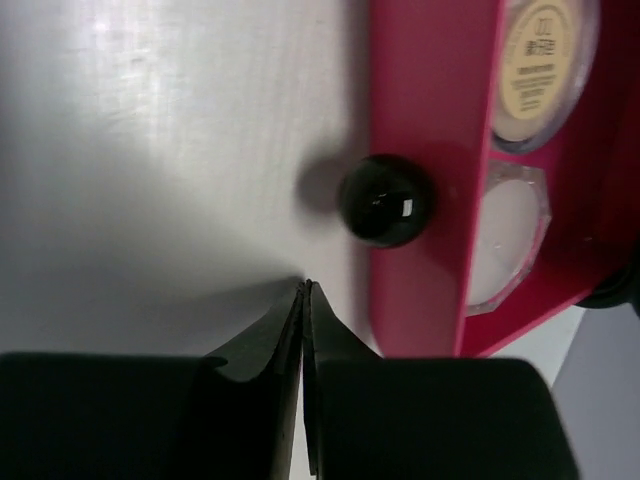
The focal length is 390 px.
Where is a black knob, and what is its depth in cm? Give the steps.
Pixel: (387, 194)
Endpoints: (354, 234), (419, 168)
Size in the image = sqrt((419 - 354)^2 + (234 - 168)^2) = 93 px
Real size ≈ 2.8 cm
Distance from the camera = focal length * real size / size in the image = 390 * 2.8 / 93 = 11.7 cm
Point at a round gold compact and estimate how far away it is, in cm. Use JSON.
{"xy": [550, 42], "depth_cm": 12.4}
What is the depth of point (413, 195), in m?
0.12
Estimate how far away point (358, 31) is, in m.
0.12
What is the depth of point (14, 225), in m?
0.09
